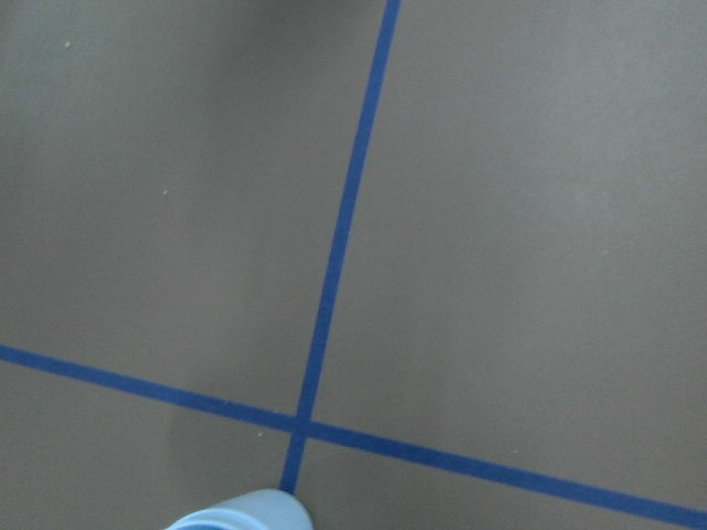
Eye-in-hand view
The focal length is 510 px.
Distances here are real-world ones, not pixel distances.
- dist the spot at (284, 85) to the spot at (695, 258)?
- around 28.9 cm
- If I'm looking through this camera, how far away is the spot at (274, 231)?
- around 34.4 cm
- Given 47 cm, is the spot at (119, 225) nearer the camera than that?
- yep
